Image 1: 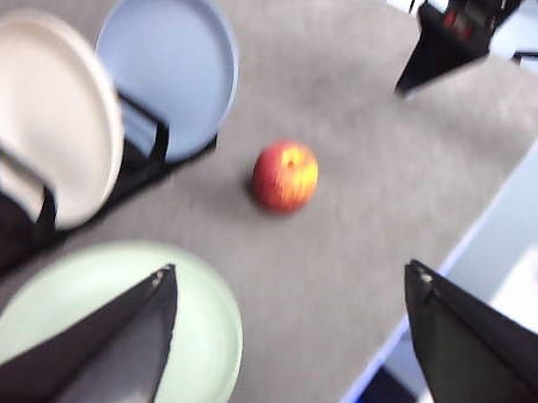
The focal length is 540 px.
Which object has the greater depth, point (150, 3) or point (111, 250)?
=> Point (150, 3).
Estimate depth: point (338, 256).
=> I'd say 58.2 cm.
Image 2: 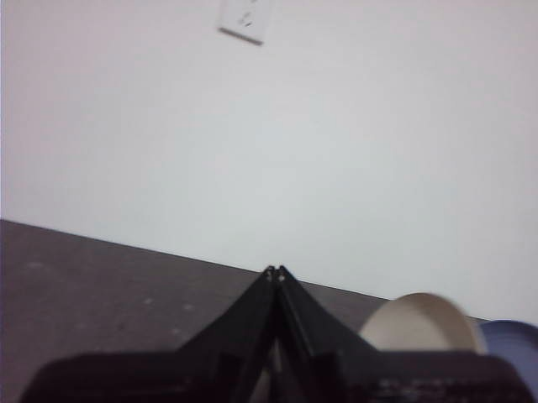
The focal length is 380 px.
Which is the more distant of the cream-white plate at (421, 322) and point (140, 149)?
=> I think point (140, 149).
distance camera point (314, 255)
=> Roughly 87.0 cm.
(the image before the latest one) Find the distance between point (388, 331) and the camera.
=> About 53.0 cm.
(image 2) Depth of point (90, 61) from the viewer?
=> Roughly 68.8 cm from the viewpoint.
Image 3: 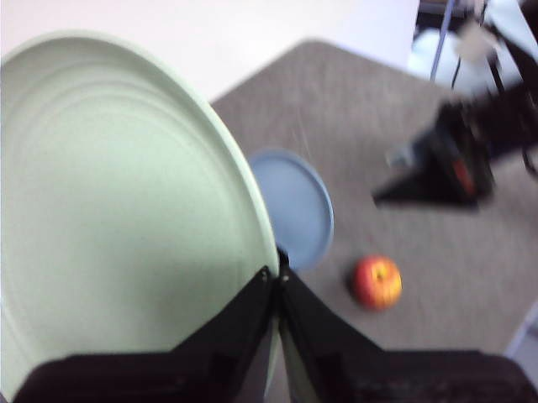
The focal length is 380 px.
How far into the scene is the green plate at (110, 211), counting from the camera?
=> I'd say 17.3 cm.
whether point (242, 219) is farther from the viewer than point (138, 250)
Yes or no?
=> No
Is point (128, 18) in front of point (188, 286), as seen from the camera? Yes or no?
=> No
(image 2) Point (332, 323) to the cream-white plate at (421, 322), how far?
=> Around 48.7 cm, point to point.
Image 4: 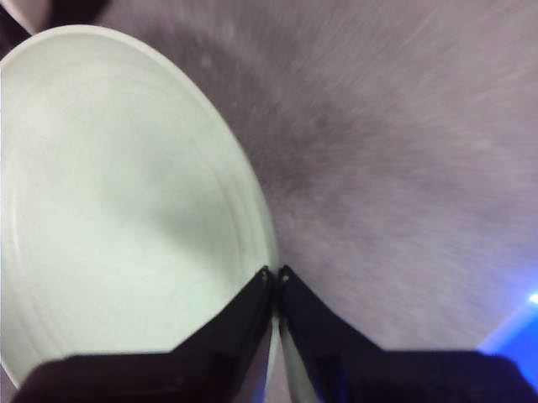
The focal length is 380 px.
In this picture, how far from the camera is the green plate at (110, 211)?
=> It's roughly 18.3 cm from the lens.
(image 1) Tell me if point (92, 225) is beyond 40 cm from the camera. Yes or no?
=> Yes
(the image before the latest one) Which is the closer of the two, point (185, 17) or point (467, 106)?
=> Point (467, 106) is closer to the camera.
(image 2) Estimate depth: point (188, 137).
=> That's 75.1 cm.
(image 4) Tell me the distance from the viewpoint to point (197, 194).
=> Approximately 15.8 cm.
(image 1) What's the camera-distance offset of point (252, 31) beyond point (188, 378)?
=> by 38.6 cm
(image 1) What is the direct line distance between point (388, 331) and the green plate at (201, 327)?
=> My estimate is 17.9 cm.
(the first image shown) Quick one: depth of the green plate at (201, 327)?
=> 49.7 cm from the camera.
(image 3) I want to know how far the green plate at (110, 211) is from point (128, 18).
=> Roughly 63.0 cm.
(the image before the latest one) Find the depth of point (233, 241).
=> 15.4 cm.
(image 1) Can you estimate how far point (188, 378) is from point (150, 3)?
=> Close to 40.0 cm.
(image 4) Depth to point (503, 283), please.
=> 19.8 cm from the camera.
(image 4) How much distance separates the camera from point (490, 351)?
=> About 19.7 cm.
